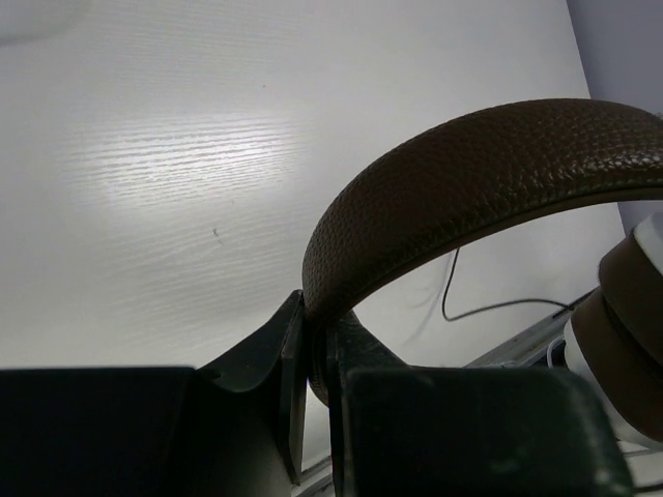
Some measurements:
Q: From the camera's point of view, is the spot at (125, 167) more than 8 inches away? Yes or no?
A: yes
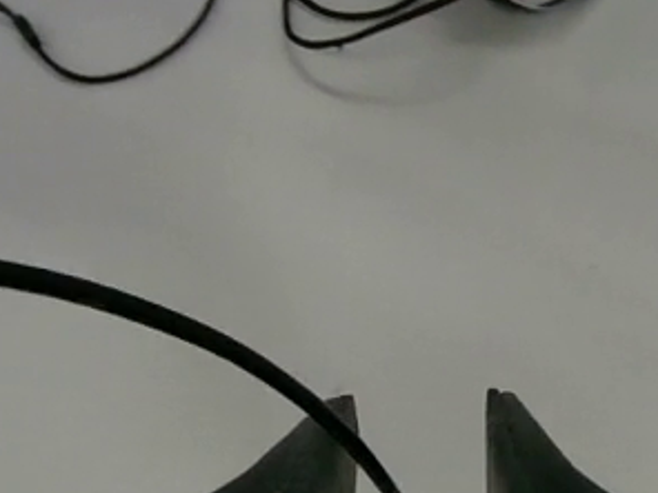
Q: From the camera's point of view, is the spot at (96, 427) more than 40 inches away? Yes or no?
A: no
